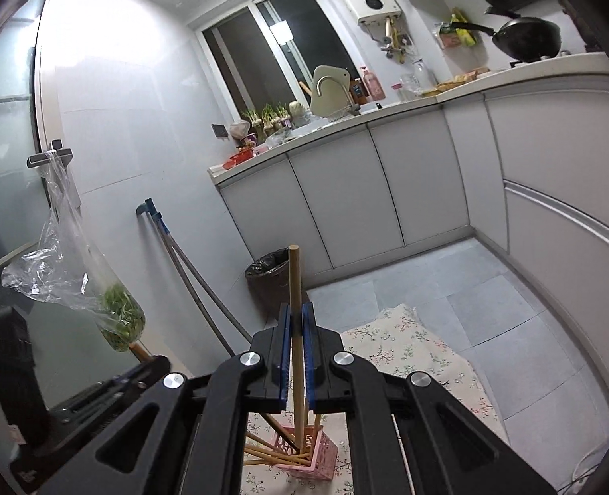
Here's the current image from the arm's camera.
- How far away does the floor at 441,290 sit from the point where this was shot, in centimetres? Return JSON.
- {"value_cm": 94.3}
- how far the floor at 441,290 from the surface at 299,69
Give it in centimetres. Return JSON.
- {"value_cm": 174.9}
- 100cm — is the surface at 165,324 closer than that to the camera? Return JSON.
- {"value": true}
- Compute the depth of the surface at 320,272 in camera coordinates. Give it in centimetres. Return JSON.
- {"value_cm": 135.3}
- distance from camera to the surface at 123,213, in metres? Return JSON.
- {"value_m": 0.601}
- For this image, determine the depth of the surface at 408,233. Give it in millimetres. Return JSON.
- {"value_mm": 1201}
